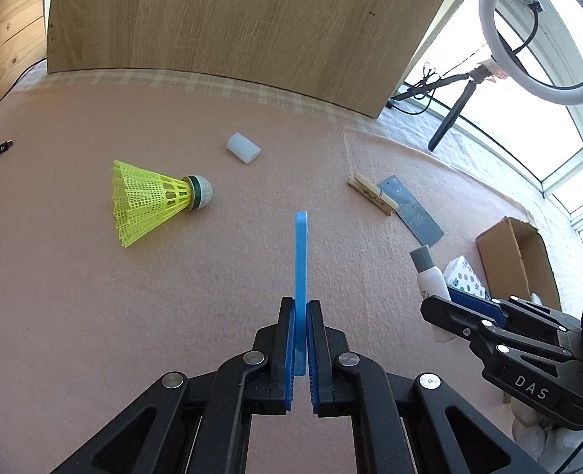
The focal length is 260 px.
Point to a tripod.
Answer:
[542, 36]

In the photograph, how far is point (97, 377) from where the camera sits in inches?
4.83

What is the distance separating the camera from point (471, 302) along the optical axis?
0.503ft

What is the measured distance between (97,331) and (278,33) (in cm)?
36.3

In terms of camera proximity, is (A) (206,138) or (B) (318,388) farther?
(A) (206,138)

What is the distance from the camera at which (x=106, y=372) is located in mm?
127

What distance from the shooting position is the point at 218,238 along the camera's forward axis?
200 millimetres

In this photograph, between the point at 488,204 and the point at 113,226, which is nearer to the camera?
the point at 113,226

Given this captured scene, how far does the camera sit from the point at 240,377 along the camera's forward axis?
6.4 cm

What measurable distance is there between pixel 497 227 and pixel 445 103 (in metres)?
0.39

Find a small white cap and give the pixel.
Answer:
(242, 147)

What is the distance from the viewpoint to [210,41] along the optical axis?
257 mm

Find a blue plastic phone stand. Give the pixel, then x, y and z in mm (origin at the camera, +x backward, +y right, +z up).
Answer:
(300,257), at (-114, 4, -9)

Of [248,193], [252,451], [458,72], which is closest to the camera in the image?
[252,451]

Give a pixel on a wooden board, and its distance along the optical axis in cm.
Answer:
[235,23], 24.1 cm

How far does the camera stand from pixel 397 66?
0.30 m

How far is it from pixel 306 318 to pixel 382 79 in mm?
359

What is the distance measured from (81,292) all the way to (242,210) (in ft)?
0.49

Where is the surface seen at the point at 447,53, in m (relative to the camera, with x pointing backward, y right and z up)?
(-0.354, 0.303, 0.364)

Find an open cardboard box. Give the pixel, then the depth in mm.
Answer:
(517, 257), 243 mm

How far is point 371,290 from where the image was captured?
0.22m

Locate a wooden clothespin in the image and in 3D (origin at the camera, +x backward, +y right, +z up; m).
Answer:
(374, 198), at (-0.269, 0.088, 0.042)

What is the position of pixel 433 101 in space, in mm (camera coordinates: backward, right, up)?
(-484, 326, 315)
